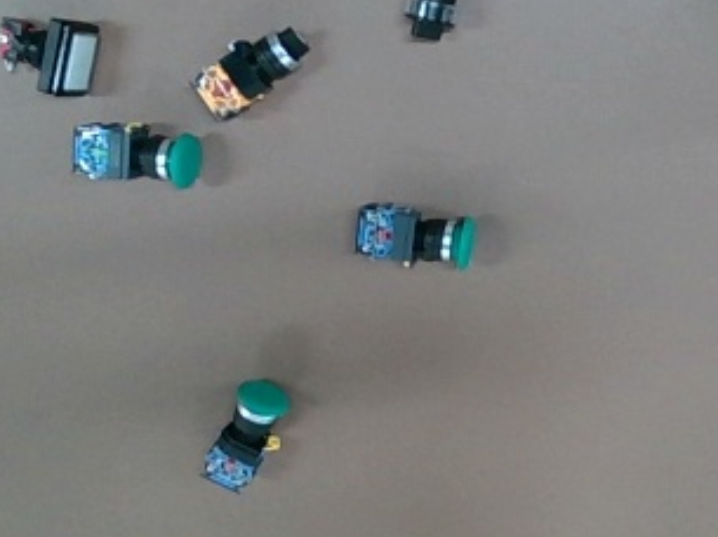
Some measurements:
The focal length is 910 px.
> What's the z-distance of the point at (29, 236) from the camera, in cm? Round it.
71
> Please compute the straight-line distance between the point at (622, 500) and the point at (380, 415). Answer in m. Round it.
0.19
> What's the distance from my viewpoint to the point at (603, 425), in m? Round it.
0.66
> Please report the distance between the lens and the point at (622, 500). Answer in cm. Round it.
67
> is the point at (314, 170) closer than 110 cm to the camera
yes
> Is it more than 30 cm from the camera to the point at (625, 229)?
yes
